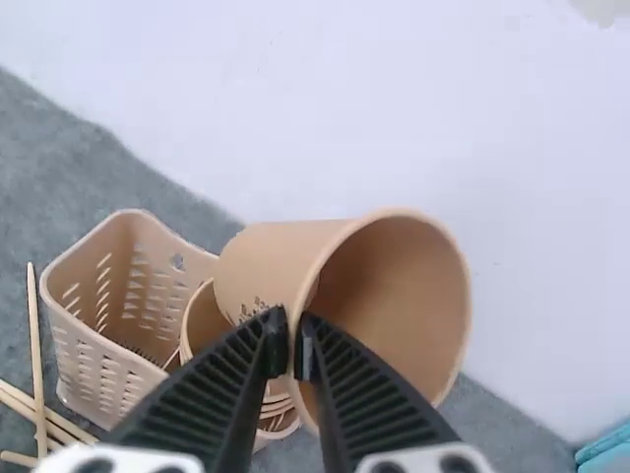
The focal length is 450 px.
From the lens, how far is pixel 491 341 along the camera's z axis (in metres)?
0.488

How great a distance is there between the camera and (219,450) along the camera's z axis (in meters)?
0.079

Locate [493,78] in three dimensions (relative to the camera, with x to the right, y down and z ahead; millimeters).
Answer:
(149, -126, 363)

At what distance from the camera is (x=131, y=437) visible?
0.260ft

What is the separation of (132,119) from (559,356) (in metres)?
0.532

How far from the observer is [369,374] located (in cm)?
9.9

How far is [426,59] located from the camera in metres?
0.373

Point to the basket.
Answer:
(98, 306)

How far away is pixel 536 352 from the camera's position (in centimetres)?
47.4

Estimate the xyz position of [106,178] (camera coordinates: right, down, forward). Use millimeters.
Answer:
(-223, -60, 490)

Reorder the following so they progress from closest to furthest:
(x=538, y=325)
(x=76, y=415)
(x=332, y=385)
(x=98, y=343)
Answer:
(x=332, y=385), (x=98, y=343), (x=76, y=415), (x=538, y=325)

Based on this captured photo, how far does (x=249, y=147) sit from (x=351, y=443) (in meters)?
0.411

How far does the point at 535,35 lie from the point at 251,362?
346 millimetres

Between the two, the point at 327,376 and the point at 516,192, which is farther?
the point at 516,192

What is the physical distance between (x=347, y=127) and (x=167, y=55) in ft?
0.657

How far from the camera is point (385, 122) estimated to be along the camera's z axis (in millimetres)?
409

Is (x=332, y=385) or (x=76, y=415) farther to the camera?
(x=76, y=415)

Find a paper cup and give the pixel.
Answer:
(394, 286)

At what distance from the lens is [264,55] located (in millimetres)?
415
